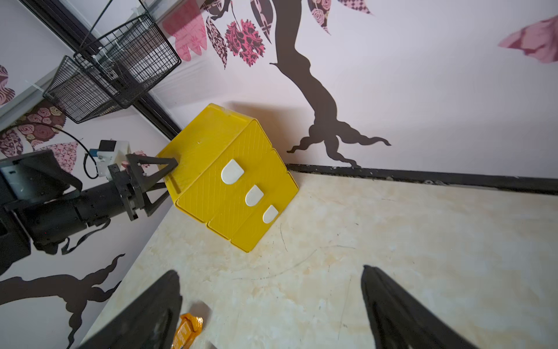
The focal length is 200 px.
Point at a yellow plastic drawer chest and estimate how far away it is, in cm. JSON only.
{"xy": [231, 184], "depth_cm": 35.1}
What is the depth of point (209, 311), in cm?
41.5
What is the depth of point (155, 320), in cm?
8.2
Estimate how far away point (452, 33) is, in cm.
24.1
